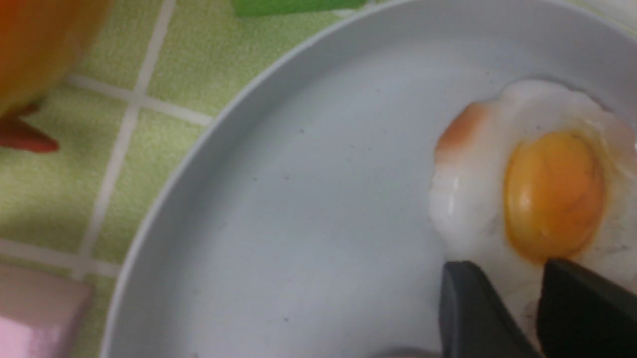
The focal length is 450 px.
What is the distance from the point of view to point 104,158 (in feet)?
0.327

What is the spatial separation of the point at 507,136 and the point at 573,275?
0.136 ft

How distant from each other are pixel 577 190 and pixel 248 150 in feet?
0.298

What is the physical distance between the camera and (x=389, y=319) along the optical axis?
0.116 metres

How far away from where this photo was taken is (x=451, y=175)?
119mm

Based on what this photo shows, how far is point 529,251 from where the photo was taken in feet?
0.403

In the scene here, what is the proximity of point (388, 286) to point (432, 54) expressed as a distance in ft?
0.197

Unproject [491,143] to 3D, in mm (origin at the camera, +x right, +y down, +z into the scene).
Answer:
(44, -12, 121)

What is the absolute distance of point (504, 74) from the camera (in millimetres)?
122

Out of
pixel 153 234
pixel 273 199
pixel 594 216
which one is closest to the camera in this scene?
pixel 153 234

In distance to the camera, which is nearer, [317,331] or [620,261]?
[317,331]

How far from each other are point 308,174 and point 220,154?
0.079 feet

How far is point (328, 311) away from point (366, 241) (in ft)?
0.064

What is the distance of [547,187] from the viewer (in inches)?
4.84

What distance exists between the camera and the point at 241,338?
104mm

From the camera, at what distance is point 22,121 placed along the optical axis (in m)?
0.084

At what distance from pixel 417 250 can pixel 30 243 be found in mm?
89

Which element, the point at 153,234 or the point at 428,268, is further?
the point at 428,268

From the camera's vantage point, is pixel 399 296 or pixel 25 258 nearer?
pixel 25 258

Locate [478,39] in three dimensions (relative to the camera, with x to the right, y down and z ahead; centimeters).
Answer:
(3.9, -3.8, 11.7)

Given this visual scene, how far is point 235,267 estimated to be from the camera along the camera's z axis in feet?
0.338

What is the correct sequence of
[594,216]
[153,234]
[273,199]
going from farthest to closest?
[594,216] → [273,199] → [153,234]

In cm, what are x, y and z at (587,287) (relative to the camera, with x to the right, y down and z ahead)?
(5.3, 2.1, 9.3)
